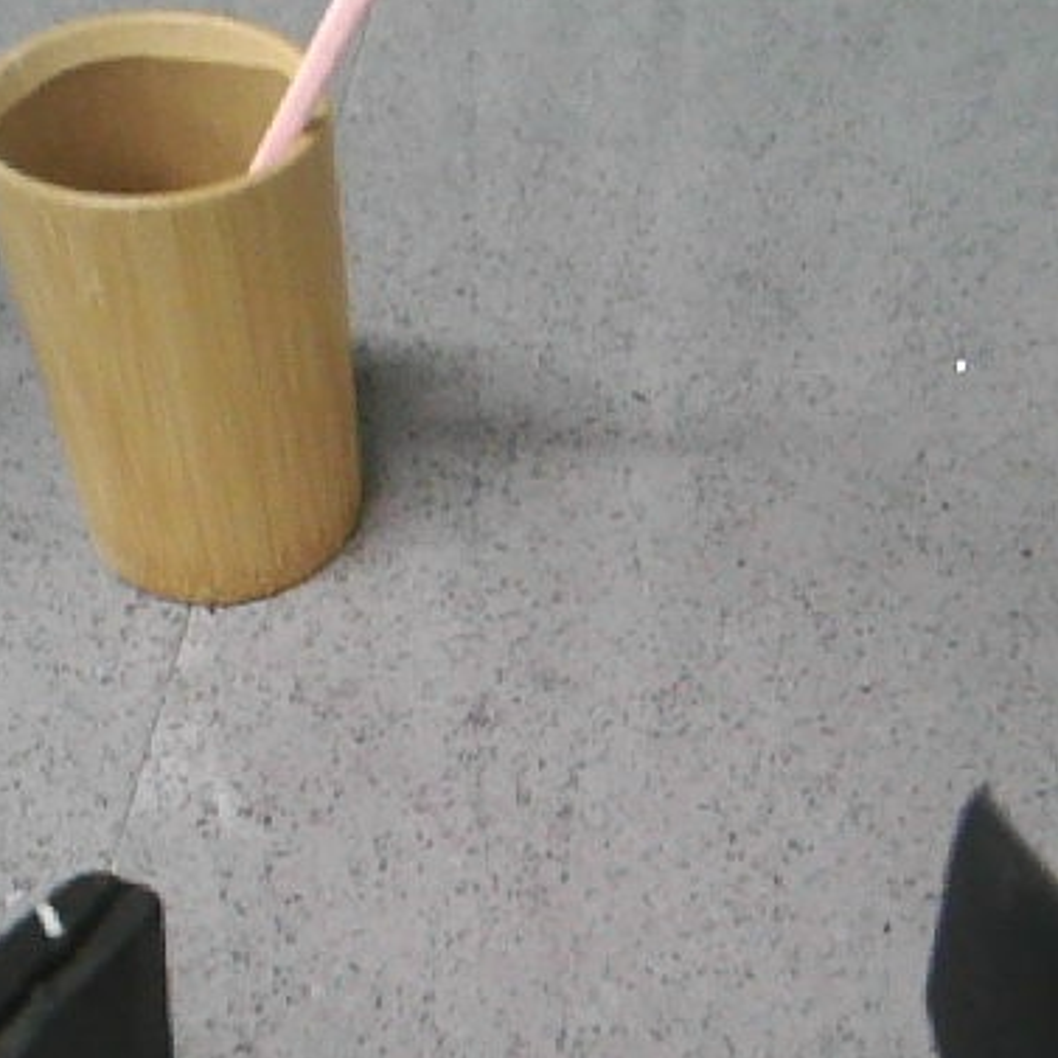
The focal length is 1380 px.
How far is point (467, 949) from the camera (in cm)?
32.3
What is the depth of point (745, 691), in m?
0.371
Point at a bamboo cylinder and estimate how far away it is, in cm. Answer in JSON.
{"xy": [178, 284], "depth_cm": 30.5}
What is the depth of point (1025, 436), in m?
0.437
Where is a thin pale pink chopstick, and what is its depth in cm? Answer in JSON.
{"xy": [290, 116], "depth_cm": 30.4}
